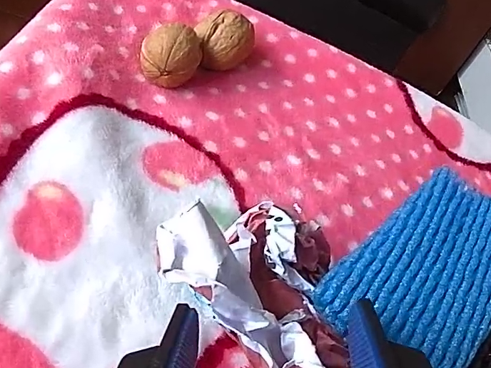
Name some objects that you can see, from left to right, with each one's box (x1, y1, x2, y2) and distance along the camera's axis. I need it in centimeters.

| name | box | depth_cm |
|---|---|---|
| walnut | [140, 23, 203, 88] | 20.3 |
| walnut | [196, 10, 255, 71] | 22.7 |

